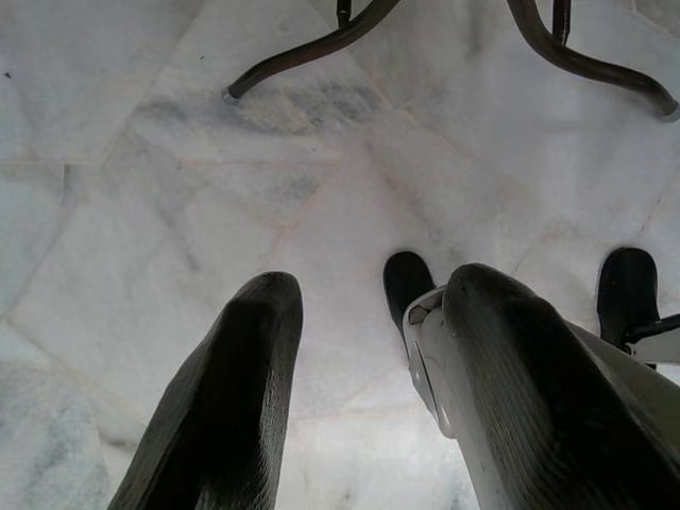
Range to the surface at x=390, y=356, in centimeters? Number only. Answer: 65.8
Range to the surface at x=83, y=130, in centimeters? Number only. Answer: 72.4
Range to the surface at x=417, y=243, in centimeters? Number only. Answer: 66.0
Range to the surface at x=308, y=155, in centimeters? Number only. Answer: 67.7
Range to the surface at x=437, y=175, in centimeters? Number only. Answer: 66.0
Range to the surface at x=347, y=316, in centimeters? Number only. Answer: 66.7
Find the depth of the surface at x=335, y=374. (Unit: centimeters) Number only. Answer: 66.7
